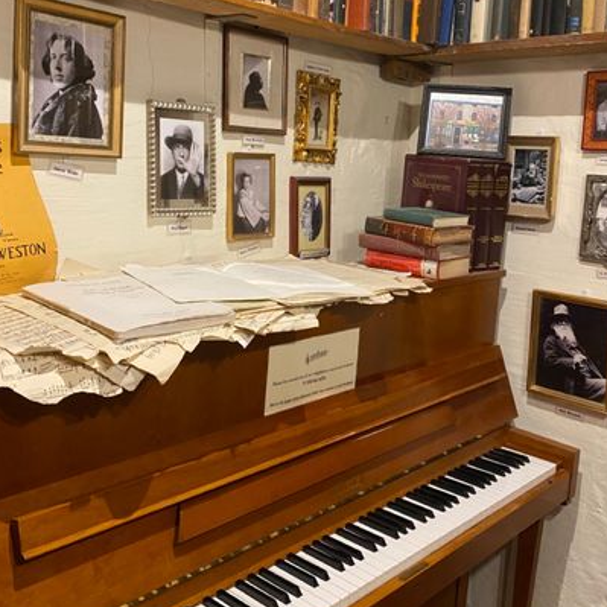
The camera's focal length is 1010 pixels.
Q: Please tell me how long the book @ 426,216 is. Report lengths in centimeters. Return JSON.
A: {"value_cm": 15.6}
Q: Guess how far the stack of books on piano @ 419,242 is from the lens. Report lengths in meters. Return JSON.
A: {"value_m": 1.900}
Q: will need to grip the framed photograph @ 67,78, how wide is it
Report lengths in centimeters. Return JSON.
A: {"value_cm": 17.0}
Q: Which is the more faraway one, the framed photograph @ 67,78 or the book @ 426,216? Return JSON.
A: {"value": "book"}
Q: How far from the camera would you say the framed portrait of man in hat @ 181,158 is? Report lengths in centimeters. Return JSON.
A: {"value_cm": 178.1}
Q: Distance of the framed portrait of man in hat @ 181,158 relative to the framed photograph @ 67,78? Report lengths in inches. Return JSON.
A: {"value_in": 10.3}
